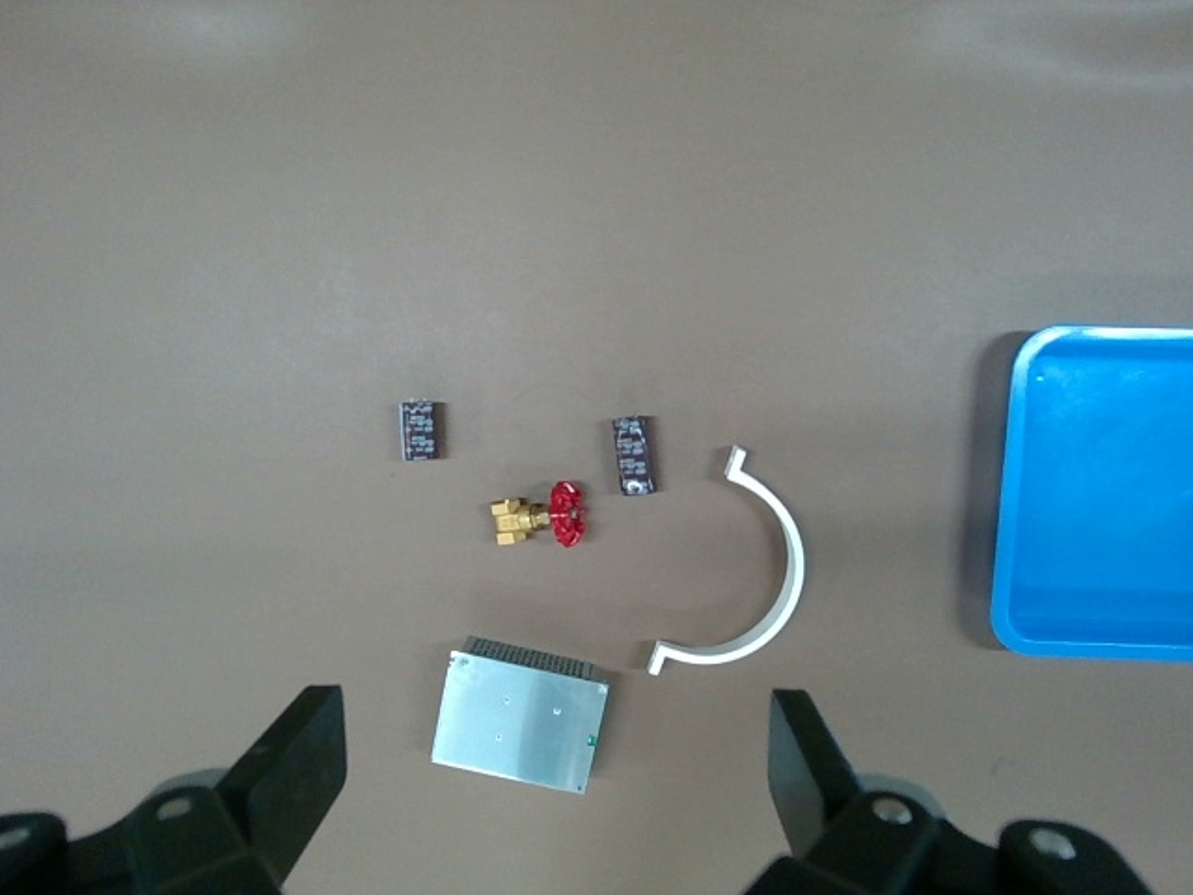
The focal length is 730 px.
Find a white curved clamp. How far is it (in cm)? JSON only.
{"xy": [765, 633], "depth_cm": 58.2}
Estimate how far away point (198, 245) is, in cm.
58.1
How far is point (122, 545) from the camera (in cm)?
60.7
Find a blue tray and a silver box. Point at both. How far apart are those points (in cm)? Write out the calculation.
Blue tray: at (1095, 513), depth ≈ 59.0 cm
Silver box: at (519, 709), depth ≈ 58.0 cm
Gap across the image ≈ 49.8 cm
Depth gap = 59.0 − 58.0 = 1.0 cm
Total distance = √(gap across the image² + depth gap²) = √(49.8² + 1.0²) = 49.8 cm
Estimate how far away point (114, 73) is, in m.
0.569
